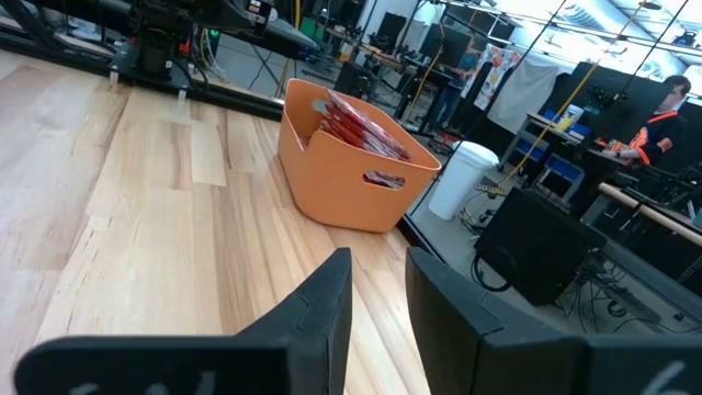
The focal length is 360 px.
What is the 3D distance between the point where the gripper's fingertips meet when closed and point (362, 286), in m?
0.297

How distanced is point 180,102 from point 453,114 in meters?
4.090

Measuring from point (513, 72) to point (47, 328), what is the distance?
4.267m

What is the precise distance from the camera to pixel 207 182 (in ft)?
1.480

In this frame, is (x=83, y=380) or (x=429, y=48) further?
(x=429, y=48)

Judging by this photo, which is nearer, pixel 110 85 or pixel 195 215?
pixel 195 215

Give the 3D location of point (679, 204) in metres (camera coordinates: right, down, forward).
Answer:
(2.401, 0.034, 2.541)

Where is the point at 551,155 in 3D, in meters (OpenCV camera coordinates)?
(1.833, -0.404, 3.184)

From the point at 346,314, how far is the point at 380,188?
1.215 feet

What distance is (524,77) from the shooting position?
3.619 metres

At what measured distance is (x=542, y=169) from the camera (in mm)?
3160

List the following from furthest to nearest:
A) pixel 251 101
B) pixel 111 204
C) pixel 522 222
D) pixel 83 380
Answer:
1. pixel 522 222
2. pixel 251 101
3. pixel 111 204
4. pixel 83 380

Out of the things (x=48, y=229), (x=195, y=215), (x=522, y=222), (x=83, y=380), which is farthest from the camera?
(x=522, y=222)

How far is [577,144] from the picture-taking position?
2.787 meters

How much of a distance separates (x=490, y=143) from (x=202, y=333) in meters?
4.122

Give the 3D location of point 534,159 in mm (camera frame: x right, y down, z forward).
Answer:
(1787, -386, 3382)

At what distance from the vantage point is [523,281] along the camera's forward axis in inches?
93.62

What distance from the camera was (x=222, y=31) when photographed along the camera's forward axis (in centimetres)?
49.3

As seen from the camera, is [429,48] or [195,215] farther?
[429,48]

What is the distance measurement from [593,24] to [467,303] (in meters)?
5.650

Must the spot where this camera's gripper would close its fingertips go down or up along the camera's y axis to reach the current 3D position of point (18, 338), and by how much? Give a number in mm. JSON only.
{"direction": "down", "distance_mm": 66}

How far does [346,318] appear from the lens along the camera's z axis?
0.270 feet

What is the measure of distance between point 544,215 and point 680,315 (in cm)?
90.6

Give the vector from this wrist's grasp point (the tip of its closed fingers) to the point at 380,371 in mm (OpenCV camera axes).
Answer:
(17, 129, 195)

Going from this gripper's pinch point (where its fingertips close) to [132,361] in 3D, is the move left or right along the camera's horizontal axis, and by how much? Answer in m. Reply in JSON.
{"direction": "left", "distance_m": 0.032}

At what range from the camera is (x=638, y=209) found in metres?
2.134

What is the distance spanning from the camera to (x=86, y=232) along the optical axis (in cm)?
30.5
